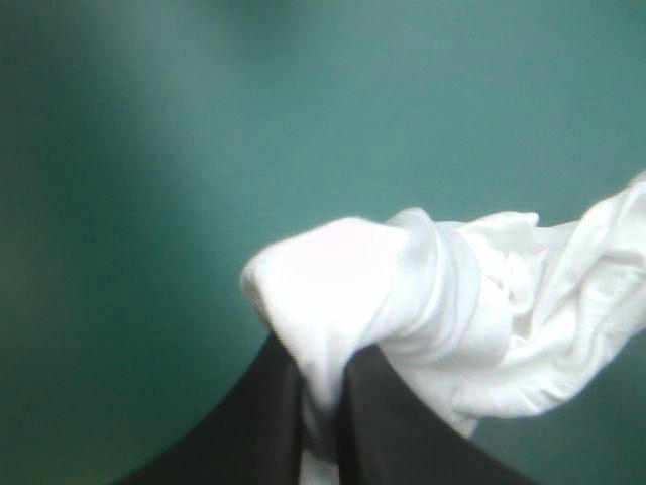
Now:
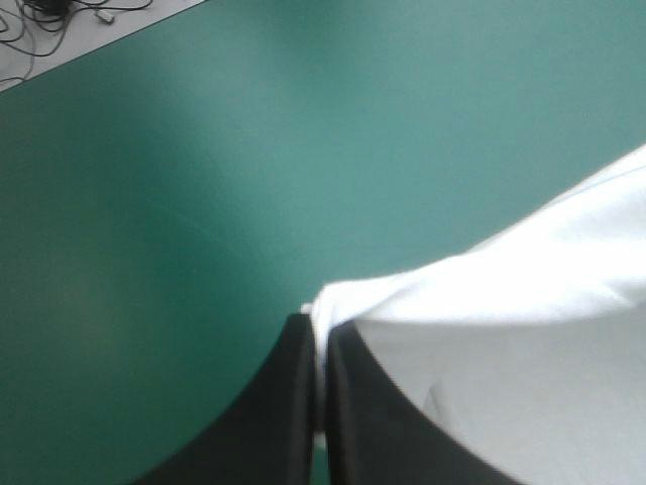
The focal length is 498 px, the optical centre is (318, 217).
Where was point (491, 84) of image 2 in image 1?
[420, 45]
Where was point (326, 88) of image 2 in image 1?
[274, 34]
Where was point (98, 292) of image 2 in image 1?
[41, 201]
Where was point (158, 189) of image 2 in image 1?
[106, 111]
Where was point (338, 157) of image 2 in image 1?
[282, 96]
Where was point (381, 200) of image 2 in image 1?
[318, 136]
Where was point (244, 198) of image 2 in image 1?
[191, 125]
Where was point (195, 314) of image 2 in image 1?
[139, 225]
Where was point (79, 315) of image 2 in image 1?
[21, 221]
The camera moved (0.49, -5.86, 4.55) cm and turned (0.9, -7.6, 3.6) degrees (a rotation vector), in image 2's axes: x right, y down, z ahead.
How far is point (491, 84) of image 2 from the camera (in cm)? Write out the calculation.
Match in image 1: (420, 45)
Lens distortion: small
With the camera's turn undone = (420, 45) rotated by (-0.9, 7.6, -3.6) degrees = (479, 39)
Shift in y = 39 - 84 = -45 px
Pixels from centre = 39 - 217 = -178 px
Depth = (focal length · move down - pixels from centre · move ahead) / shift = (498 · (-5.86) - (-178) · 4.55) / (-45) = (-2918.28 - (-809.9)) / (-45) = -2108.38 / (-45) = 46.9 cm
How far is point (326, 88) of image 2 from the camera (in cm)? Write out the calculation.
Match in image 1: (274, 34)
Lens distortion: small
With the camera's turn undone = (274, 34) rotated by (-0.9, 7.6, -3.6) degrees = (329, 45)
Shift in y = 45 - 88 = -43 px
Pixels from centre = 45 - 217 = -172 px
Depth = (focal length · move down - pixels from centre · move ahead) / shift = (498 · (-5.86) - (-172) · 4.55) / (-43) = (-2918.28 - (-782.6)) / (-43) = -2135.68 / (-43) = 49.7 cm
